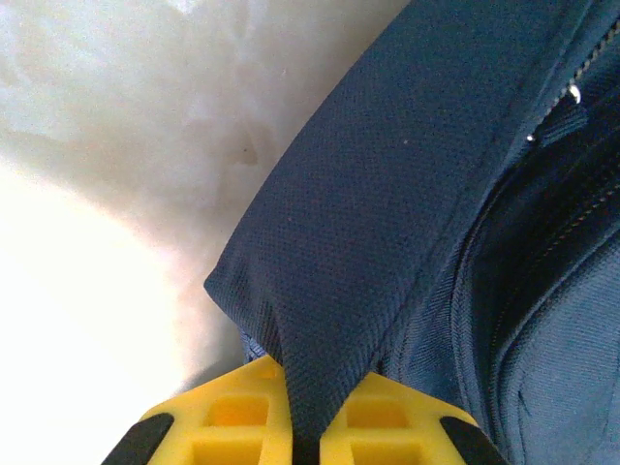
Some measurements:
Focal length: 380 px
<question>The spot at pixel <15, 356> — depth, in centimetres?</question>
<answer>10.7 cm</answer>
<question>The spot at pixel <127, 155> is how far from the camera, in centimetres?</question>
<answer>9.8 cm</answer>
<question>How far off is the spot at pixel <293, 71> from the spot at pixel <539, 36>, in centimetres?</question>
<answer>6.4 cm</answer>
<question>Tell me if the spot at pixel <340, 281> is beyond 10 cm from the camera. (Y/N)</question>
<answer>N</answer>
